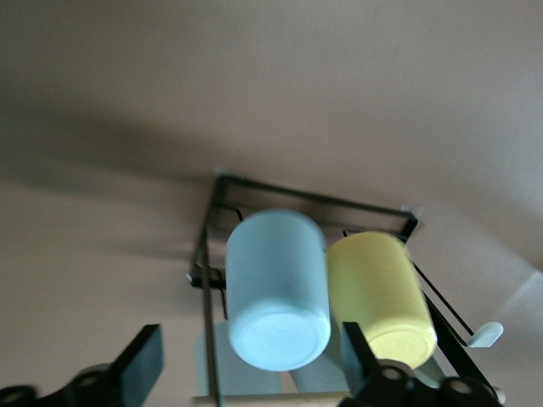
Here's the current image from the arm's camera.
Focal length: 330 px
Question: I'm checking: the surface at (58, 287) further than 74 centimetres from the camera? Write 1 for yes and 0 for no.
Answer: 0

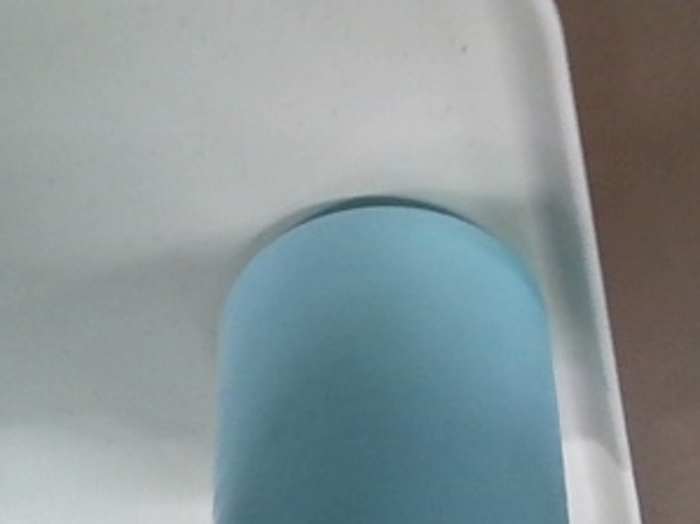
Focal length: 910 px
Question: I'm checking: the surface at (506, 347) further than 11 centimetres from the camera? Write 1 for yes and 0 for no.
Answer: 1

